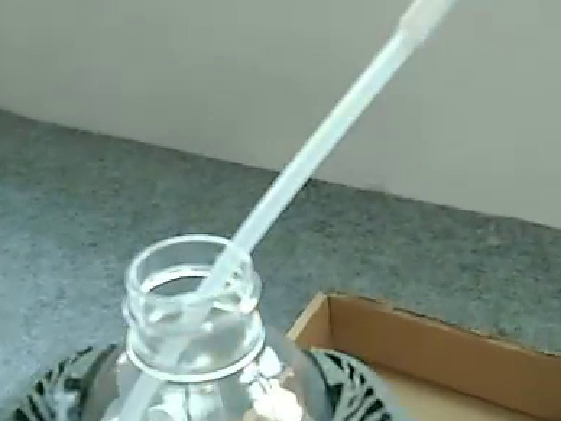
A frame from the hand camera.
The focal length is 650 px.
Input: Tell me the distance between the camera and the spot at pixel (203, 333).
A) 21 centimetres B) 45 centimetres C) 10 centimetres
Output: C) 10 centimetres
Input: depth from camera for the spot at pixel (383, 292)
A) 72 centimetres B) 204 centimetres C) 121 centimetres D) 43 centimetres
Output: D) 43 centimetres
Input: The spot at pixel (321, 117) farther than the spot at pixel (553, 112) by?
A) 8 centimetres B) 12 centimetres
Output: A) 8 centimetres
Input: The spot at pixel (210, 90) vs the spot at pixel (457, 223), which is nearer the lens?
A) the spot at pixel (457, 223) B) the spot at pixel (210, 90)
Output: A) the spot at pixel (457, 223)
Input: Could you estimate how far the spot at pixel (483, 224) is from the camera?
A) 49 centimetres B) 217 centimetres C) 132 centimetres D) 80 centimetres
Output: A) 49 centimetres
Input: Measure how far the spot at pixel (321, 117) and the spot at pixel (210, 90) are from each other.
A) 11 centimetres B) 22 centimetres
Output: A) 11 centimetres
